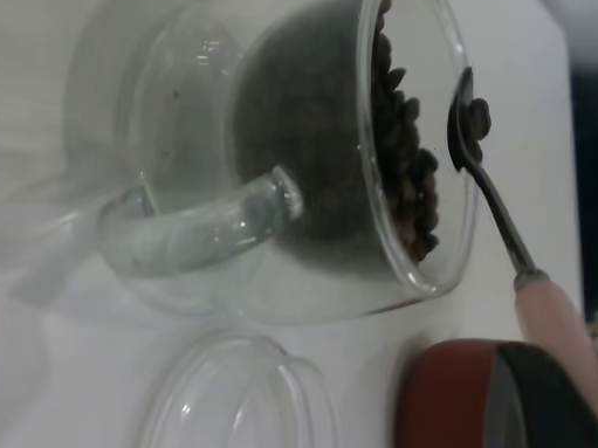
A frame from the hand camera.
[request] Can you tell how far the spot at pixel x=517, y=221 is from the camera?
[reply] 59.7cm
[request] Distance of the spot at pixel x=87, y=163 from the lens?
[reply] 19.2cm
[request] distance from camera to the spot at pixel x=104, y=54?
[reply] 20.2cm
